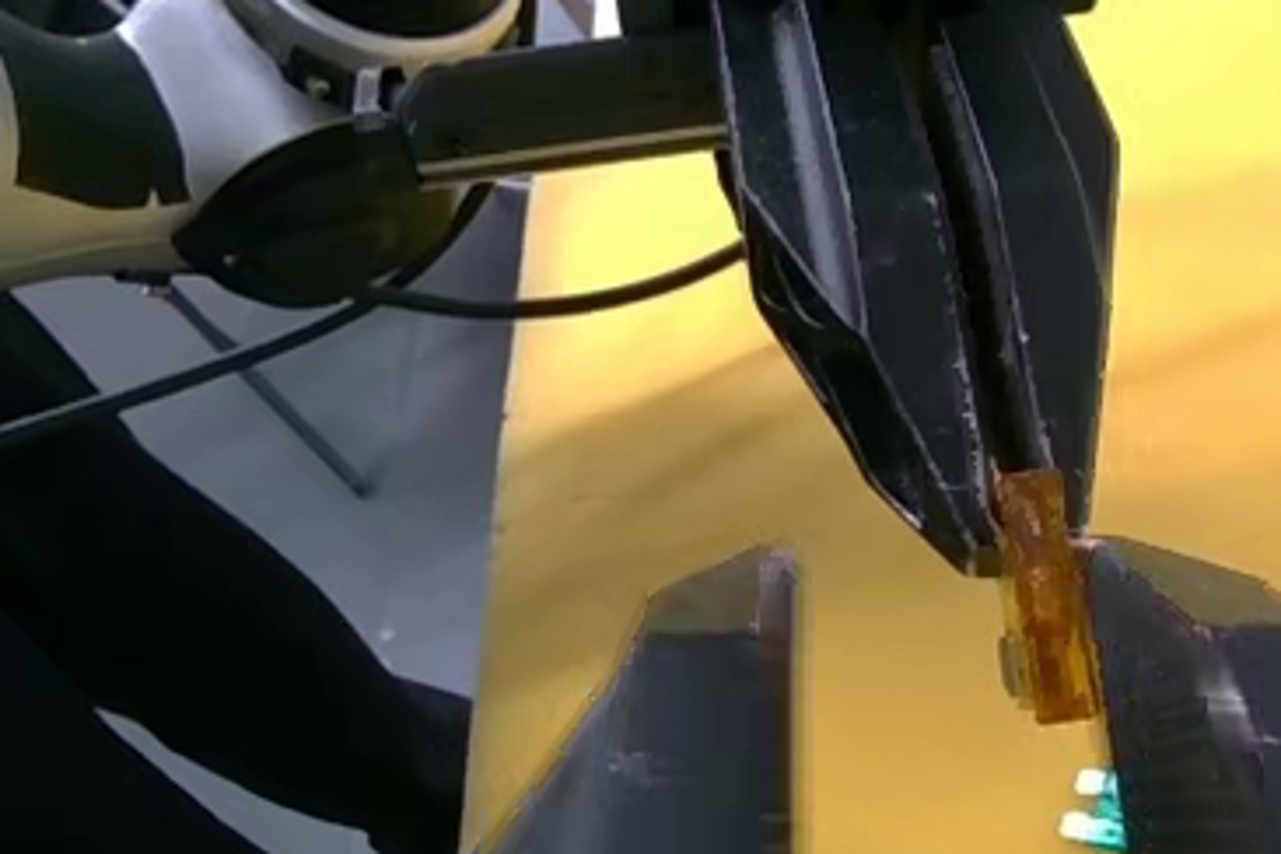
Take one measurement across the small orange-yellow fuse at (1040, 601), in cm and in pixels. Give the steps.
Real span ≈ 2.0 cm
Edges: (1023, 470), (1056, 724)
Span in the image = √((1056 − 1023)² + (724 − 470)²) = 256 px
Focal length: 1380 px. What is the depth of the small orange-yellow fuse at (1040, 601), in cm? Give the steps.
Depth = focal length × real span ÷ span in the image = 1380 × 2.0 ÷ 256 = 10.8 cm
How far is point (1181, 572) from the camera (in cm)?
9.0
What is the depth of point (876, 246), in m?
0.121
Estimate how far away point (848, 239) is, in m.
0.123
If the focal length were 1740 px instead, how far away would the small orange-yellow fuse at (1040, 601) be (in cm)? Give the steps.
Depth = focal length × real span ÷ span in the image = 1740 × 2.0 ÷ 256 = 13.6 cm
